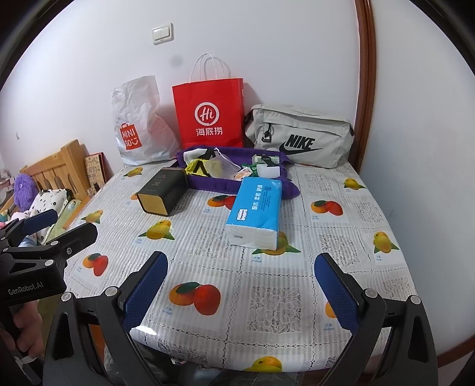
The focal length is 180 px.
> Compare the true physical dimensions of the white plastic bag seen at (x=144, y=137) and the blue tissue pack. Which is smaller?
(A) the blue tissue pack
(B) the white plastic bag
A
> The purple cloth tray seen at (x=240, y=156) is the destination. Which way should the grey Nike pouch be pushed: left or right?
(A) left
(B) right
A
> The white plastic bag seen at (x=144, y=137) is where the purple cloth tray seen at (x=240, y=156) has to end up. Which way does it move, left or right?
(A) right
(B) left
B
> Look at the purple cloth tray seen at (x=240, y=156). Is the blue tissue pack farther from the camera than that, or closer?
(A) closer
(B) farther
A
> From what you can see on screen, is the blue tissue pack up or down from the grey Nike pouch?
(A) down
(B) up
A
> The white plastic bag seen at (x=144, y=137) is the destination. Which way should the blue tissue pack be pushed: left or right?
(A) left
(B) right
A
